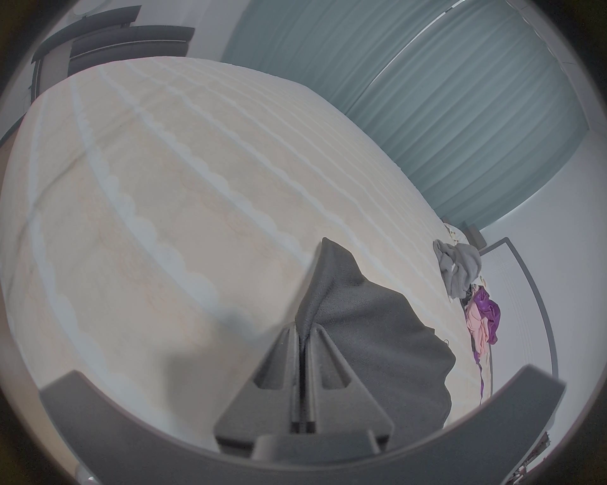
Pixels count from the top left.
foreground pick, point (386, 156) vs point (340, 116)	Point (340, 116)
est. distance point (163, 206) to point (386, 156)	44.3 in
point (240, 242) camera range	4.7 in
camera depth of point (421, 271)	11.4 in
point (184, 191) / point (193, 295) distance	3.3 in
